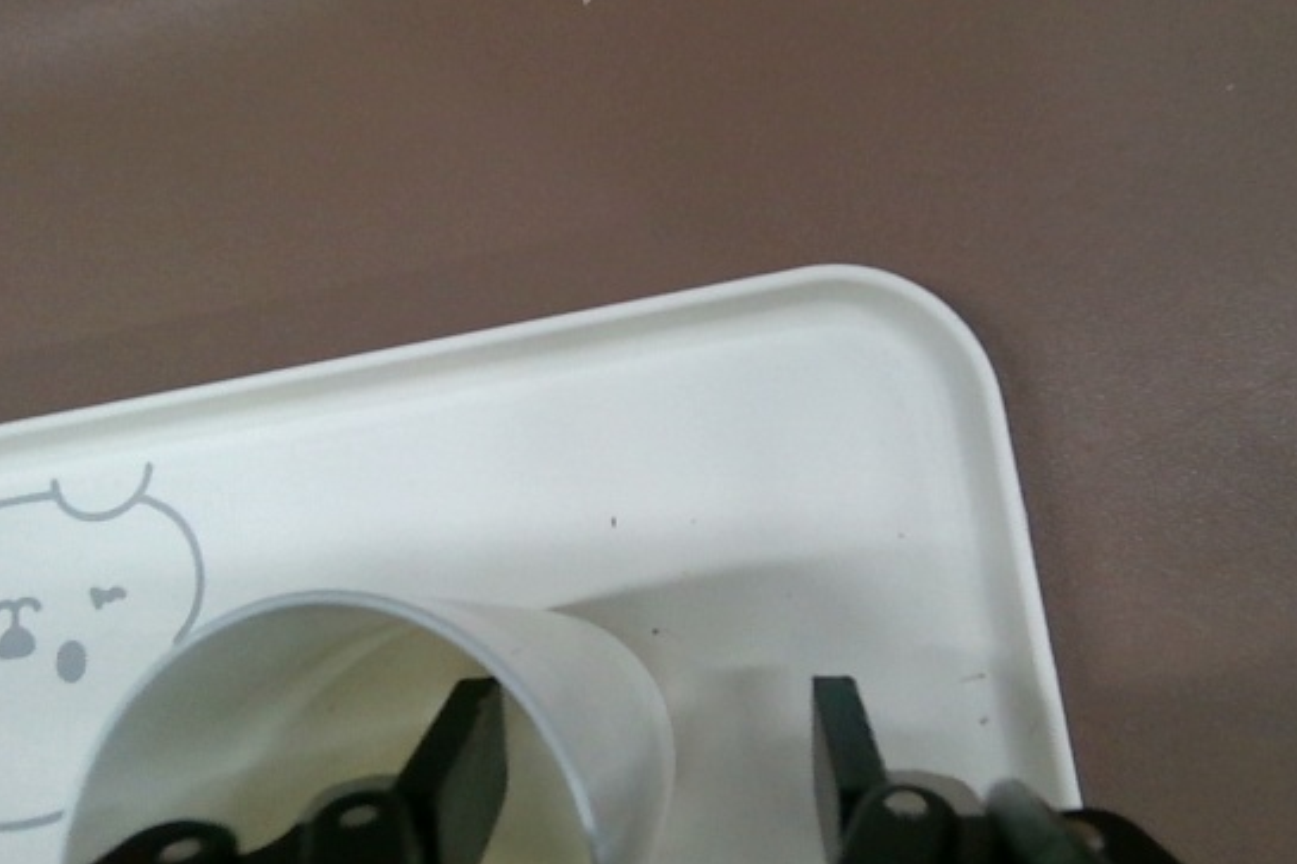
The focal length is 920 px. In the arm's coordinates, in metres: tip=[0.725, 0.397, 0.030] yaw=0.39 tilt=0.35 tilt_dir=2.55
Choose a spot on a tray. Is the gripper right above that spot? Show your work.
Tray: at (755, 474)
Going straight down, the gripper lands at: (649, 717)
Offset right in the image ≈ 0.016 m
Offset up in the image ≈ 0.044 m
Image right, in the arm's axes = (cos(yaw), sin(yaw)) = (cos(0.39), sin(0.39)) = (0.925, 0.380)
Image up, in the arm's axes = (-sin(yaw), cos(yaw)) = (-0.380, 0.925)
Move = offset right × image right + offset up × image up = 0.016 × (0.925, 0.380) + 0.044 × (-0.380, 0.925) = (-0.002, 0.047) m
New position = tip + move = (0.725, 0.397) + (-0.002, 0.047) = (0.723, 0.444) m
Length of the move = √((-0.002)² + 0.047²) = 0.047 m
Lined up (within 0.02 m)? 0.047 ≥ 0.02, so no
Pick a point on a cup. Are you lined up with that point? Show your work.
Cup: at (305, 693)
Going straight down, the gripper lands at: (649, 717)
Offset right in the image ≈ -0.061 m
Offset up in the image ≈ 0.004 m
Image right, in the arm's axes = (cos(yaw), sin(yaw)) = (cos(0.39), sin(0.39)) = (0.925, 0.380)
Image up, in the arm's axes = (-sin(yaw), cos(yaw)) = (-0.380, 0.925)
Move = offset right × image right + offset up × image up = -0.061 × (0.925, 0.380) + 0.004 × (-0.380, 0.925) = (-0.058, -0.019) m
New position = tip + move = (0.725, 0.397) + (-0.058, -0.019) = (0.667, 0.378) m
Length of the move = √((-0.058)² + (-0.019)²) = 0.061 m
Lined up (within 0.02 m)? 0.061 ≥ 0.02, so no
